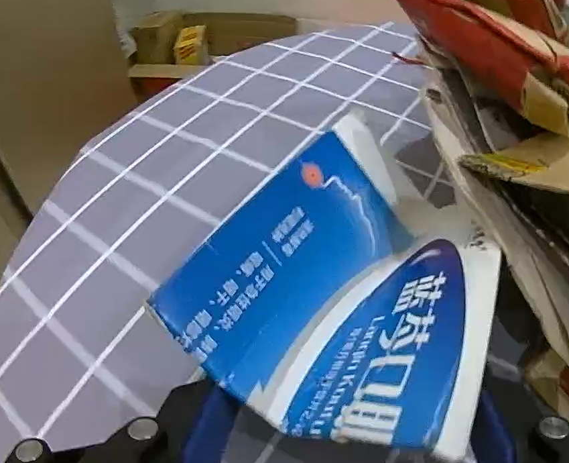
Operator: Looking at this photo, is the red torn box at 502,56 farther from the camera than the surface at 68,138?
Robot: No
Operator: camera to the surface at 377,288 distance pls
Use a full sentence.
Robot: The camera is separated from the surface at 377,288 by 10.7 centimetres.
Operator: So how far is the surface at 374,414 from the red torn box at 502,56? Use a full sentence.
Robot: The Euclidean distance from the surface at 374,414 to the red torn box at 502,56 measures 11.8 centimetres.
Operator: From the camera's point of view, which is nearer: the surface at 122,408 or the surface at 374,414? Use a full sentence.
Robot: In the comparison between the surface at 122,408 and the surface at 374,414, the closer to the camera is the surface at 374,414.
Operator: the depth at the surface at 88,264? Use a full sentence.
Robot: From where the picture was taken, the surface at 88,264 is about 16.4 centimetres away.
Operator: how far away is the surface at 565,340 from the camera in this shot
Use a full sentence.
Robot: The surface at 565,340 sits 10.3 centimetres from the camera.
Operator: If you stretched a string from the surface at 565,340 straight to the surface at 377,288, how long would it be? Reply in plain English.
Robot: Straight-line distance, the surface at 565,340 to the surface at 377,288: 6.4 centimetres.
